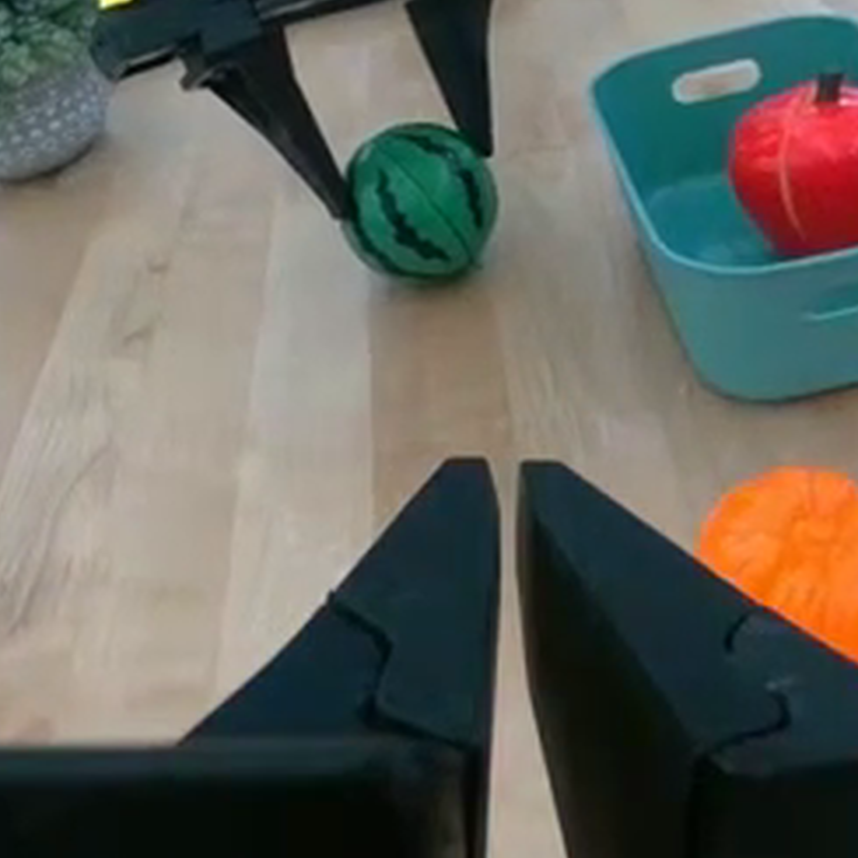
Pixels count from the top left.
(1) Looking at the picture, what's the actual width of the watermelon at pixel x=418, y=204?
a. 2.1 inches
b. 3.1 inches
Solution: a. 2.1 inches
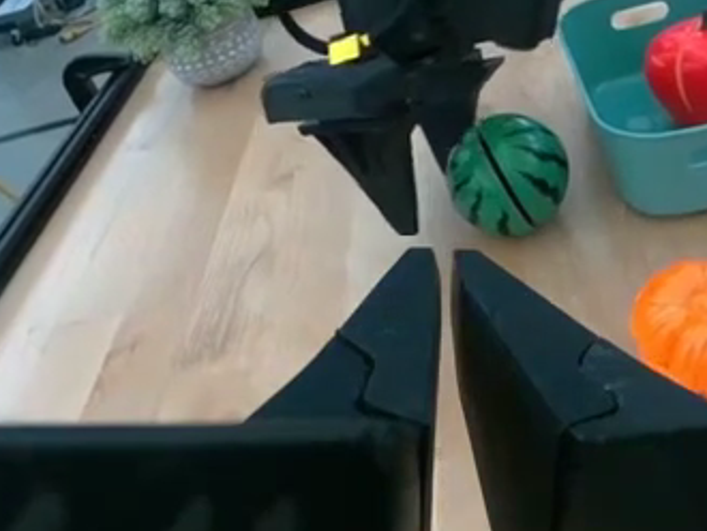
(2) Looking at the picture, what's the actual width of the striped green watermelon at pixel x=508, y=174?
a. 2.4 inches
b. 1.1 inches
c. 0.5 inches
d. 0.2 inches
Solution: a. 2.4 inches
